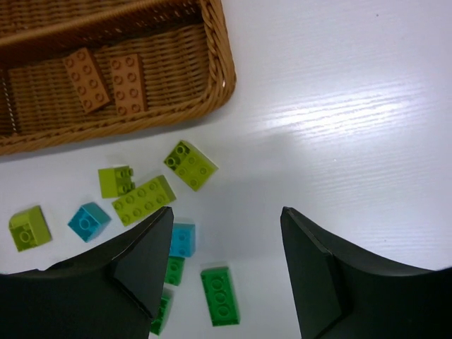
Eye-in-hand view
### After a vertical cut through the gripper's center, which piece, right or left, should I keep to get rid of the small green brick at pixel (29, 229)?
right

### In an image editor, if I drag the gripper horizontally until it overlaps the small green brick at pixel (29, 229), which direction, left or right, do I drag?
left

